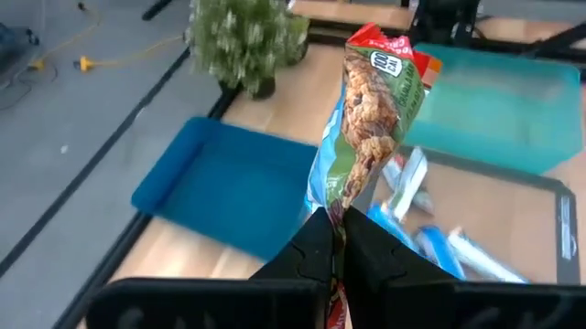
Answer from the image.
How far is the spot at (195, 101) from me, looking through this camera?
The camera's distance to the spot at (195, 101) comes out to 1950 mm.
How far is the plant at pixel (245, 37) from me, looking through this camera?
The camera's distance to the plant at pixel (245, 37) comes out to 457 mm.
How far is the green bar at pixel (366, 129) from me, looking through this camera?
The camera's distance to the green bar at pixel (366, 129) comes out to 98 mm.
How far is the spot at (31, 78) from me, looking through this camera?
The camera's distance to the spot at (31, 78) comes out to 2348 mm.
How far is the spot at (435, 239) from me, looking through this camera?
The camera's distance to the spot at (435, 239) comes out to 395 mm.
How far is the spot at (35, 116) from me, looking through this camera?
The camera's distance to the spot at (35, 116) comes out to 2073 mm.
